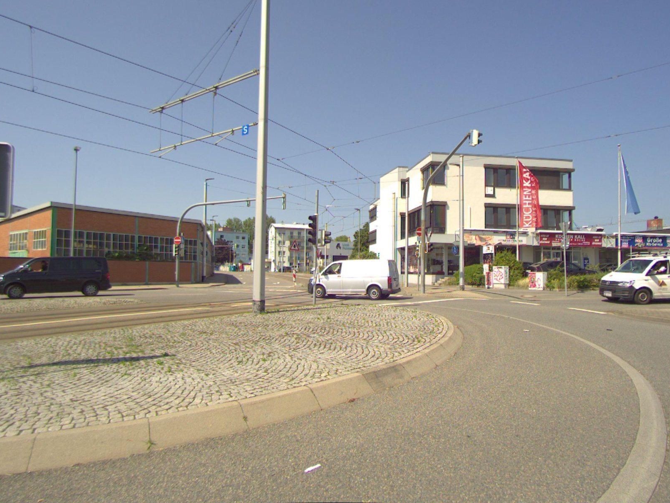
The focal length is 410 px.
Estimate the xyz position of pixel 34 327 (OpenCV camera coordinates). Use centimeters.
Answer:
(-754, 183, 1038)

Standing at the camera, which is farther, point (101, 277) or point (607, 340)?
point (101, 277)

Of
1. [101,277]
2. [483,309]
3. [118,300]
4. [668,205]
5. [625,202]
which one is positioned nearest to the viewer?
[483,309]

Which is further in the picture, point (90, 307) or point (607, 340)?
point (90, 307)

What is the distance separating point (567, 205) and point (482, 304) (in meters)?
28.5

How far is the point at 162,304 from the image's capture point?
16362 millimetres

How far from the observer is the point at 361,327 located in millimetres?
8314

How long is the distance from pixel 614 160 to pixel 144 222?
113 feet

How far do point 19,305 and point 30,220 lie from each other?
22.0m

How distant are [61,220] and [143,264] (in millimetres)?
6285

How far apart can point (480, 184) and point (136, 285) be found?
29696mm

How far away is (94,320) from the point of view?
11.8 meters

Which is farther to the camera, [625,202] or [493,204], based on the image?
[493,204]

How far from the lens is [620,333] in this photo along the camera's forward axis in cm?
927

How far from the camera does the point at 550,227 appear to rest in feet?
117

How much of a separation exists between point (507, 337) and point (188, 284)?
1138 inches

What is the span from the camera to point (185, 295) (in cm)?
1987

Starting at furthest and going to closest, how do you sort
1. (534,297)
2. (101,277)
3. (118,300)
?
(101,277) → (534,297) → (118,300)

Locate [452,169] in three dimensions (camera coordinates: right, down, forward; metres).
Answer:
(10.68, -7.11, 37.34)

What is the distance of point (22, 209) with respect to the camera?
32.2 metres

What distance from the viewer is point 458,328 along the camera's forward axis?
8.99m

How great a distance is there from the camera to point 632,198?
932 inches

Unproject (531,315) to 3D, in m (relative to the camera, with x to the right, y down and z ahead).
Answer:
(5.91, 1.84, 12.37)
